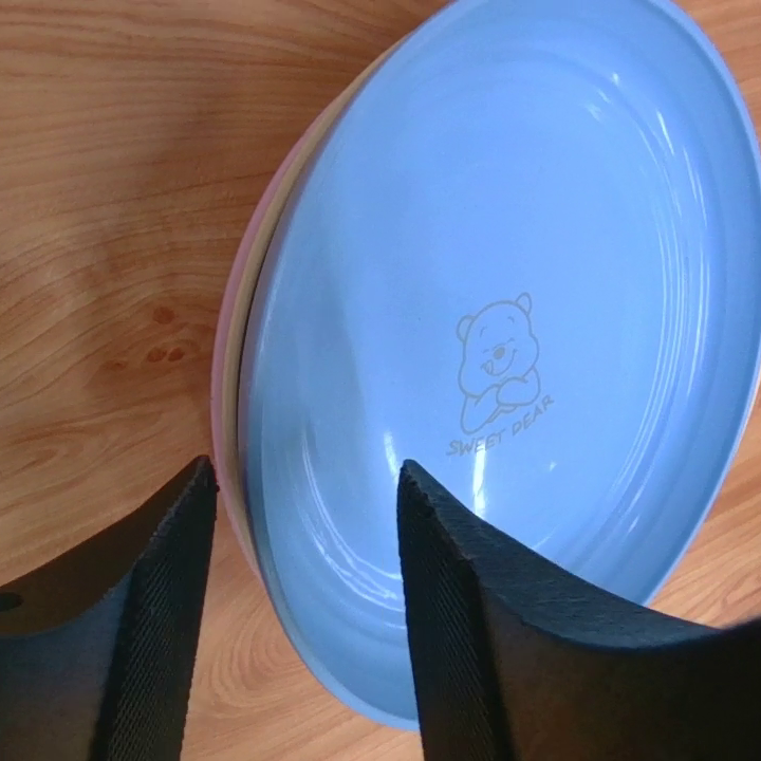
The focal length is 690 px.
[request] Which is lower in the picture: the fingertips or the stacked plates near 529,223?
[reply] the fingertips
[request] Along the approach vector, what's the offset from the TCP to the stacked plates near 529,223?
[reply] 7.9 cm
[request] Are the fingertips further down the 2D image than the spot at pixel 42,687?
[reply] no
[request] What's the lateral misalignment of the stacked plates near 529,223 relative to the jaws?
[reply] right 6.3 cm
